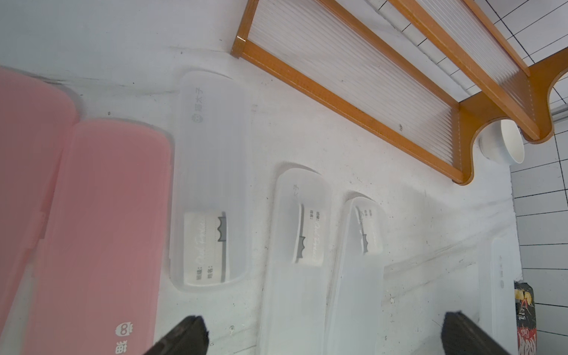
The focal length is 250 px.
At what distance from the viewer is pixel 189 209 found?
26.5 centimetres

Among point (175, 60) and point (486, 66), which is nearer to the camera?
point (175, 60)

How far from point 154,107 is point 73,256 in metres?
0.139

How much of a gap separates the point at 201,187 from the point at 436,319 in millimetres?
420

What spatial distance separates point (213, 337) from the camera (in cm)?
25.0

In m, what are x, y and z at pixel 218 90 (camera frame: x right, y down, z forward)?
(-0.072, -0.092, 0.299)

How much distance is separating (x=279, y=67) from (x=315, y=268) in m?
0.246

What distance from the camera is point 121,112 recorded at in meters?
0.260

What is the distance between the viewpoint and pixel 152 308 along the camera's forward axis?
0.229 metres

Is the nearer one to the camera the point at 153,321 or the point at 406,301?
the point at 153,321

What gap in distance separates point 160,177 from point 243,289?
134mm

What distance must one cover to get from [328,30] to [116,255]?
39.8 centimetres

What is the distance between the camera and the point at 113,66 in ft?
0.871

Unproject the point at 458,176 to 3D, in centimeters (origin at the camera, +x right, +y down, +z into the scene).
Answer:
(35.6, -0.1, 47.1)

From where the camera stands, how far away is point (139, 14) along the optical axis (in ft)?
0.943

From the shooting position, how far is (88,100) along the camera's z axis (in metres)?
0.251

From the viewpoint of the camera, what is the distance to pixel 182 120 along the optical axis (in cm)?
28.0

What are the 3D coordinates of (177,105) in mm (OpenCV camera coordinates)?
(-109, -71, 282)

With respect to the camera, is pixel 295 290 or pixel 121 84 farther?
pixel 295 290

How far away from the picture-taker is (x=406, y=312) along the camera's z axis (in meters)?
0.367

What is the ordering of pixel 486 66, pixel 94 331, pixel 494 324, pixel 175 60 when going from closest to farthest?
pixel 94 331, pixel 175 60, pixel 486 66, pixel 494 324

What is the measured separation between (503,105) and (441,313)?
330 millimetres

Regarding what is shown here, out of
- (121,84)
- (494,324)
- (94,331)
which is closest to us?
(94,331)
